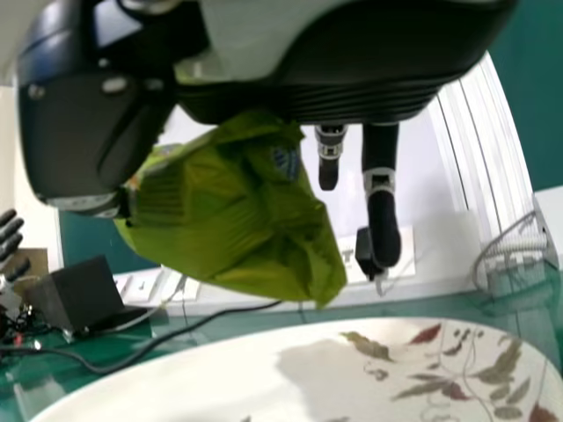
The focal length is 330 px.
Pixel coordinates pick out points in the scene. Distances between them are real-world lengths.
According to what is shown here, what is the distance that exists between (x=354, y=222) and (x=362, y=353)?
1.030ft

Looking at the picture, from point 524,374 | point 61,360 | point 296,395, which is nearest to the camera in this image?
point 524,374

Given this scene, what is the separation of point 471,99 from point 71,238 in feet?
4.29

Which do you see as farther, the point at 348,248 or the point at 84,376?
the point at 348,248

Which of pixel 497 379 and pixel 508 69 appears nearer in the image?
pixel 497 379

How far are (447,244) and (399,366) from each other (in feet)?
0.85

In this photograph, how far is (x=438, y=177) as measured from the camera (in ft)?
1.58

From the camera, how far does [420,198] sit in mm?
496

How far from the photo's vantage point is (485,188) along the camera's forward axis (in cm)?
44.7

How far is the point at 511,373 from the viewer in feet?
0.45

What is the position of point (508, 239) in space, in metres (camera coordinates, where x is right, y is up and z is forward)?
(0.277, -0.038, 0.393)

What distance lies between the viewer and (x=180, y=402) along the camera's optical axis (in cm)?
19.7

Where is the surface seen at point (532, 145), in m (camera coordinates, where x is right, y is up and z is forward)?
(0.337, 0.095, 0.407)

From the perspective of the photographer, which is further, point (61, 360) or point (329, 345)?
point (61, 360)

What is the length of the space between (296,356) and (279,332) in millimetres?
51

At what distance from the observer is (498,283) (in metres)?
0.37

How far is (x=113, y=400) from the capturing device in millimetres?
194

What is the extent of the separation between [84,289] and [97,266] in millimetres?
46

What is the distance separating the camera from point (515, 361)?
0.461 ft

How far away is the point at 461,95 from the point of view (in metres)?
0.46

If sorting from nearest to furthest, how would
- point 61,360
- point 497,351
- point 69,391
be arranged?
point 497,351 → point 69,391 → point 61,360

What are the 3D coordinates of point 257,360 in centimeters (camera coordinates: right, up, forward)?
(-3.8, -13.0, 27.1)

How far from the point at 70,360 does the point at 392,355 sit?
381 millimetres
